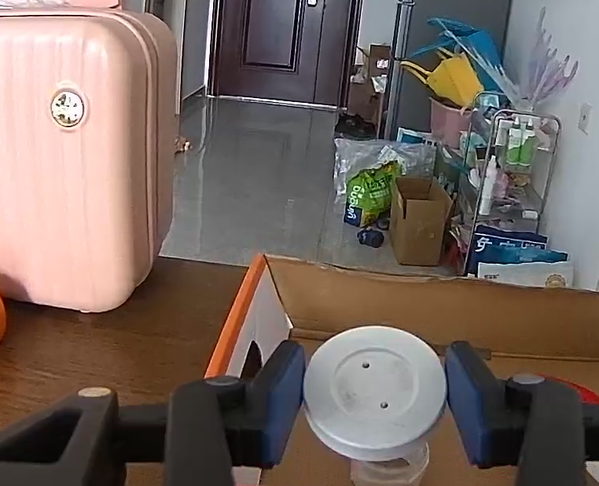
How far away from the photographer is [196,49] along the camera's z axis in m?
4.257

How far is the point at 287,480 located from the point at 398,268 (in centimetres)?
194.9

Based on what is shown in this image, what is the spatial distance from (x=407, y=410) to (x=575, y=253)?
1.718 m

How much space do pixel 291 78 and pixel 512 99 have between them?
277.3cm

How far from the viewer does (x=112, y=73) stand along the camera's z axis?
1.234 ft

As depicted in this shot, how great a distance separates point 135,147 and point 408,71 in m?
2.589

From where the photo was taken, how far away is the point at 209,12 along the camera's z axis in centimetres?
439.6

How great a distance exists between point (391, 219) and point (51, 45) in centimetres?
215.5

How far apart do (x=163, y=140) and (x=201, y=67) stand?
429.4 centimetres

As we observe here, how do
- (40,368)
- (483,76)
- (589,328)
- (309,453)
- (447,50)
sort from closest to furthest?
(309,453) < (40,368) < (589,328) < (483,76) < (447,50)

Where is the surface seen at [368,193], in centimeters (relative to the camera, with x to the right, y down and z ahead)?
(29.2, -21.1, 249.7)

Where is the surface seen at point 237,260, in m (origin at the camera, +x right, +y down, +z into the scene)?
(-0.242, 0.067, 2.265)

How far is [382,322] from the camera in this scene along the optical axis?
45.6 centimetres

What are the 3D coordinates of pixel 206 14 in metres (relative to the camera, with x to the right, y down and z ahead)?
(-0.759, -1.754, 4.296)

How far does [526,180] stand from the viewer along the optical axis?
6.293 ft

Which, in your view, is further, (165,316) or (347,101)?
(347,101)

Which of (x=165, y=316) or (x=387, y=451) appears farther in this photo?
(x=165, y=316)

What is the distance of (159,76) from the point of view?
444 millimetres

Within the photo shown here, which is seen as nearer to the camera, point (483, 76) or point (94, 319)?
point (94, 319)

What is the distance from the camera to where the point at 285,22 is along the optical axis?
4415 mm

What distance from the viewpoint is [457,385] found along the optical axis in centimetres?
12.1

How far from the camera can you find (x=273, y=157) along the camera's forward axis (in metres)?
3.449

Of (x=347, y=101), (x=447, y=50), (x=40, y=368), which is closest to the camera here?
(x=40, y=368)
